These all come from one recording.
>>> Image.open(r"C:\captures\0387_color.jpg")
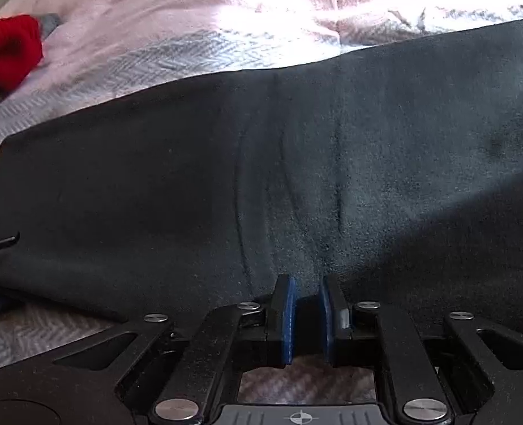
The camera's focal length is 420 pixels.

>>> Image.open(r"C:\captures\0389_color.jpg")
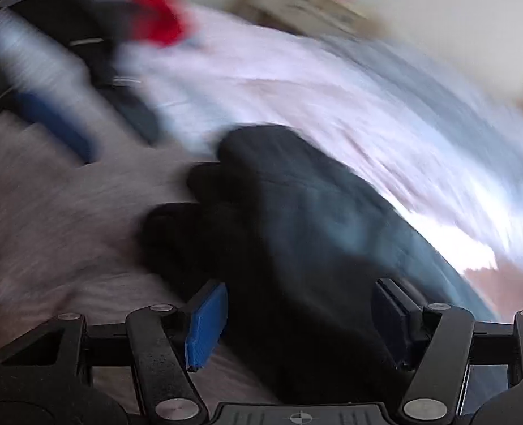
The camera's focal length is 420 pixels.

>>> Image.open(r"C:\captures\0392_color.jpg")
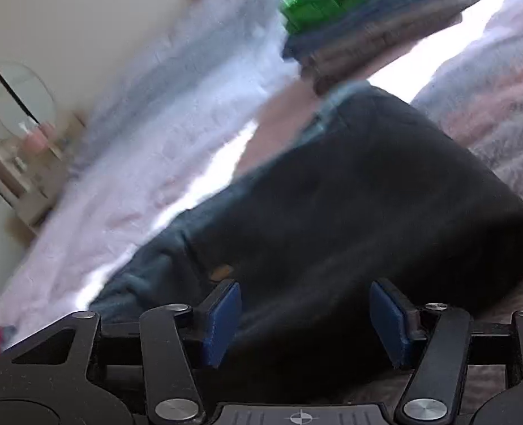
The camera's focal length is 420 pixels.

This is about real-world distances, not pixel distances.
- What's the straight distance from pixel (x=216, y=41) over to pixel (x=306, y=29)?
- 1074 mm
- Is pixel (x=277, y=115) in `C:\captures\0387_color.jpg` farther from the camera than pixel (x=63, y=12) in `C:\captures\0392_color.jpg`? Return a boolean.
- false
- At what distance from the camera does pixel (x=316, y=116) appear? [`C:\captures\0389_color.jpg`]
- 655 mm
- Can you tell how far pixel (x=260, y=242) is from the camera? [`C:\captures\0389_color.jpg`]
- 169 mm
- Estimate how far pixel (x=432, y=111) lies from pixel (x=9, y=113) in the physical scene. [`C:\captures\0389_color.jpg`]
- 1487 mm
